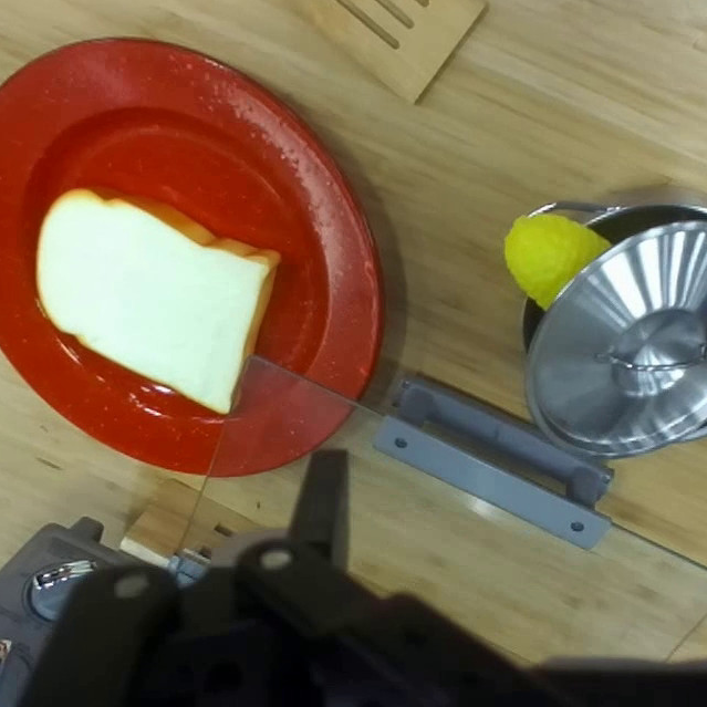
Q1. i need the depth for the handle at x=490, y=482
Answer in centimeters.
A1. ~43.1 cm.

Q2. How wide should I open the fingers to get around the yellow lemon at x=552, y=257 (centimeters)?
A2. ~3.5 cm.

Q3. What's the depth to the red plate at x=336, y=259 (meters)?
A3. ~0.437 m.

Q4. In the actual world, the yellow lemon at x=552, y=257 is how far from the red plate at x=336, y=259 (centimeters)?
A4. ~14.7 cm.

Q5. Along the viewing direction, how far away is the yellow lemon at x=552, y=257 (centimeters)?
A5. ~32.8 cm.

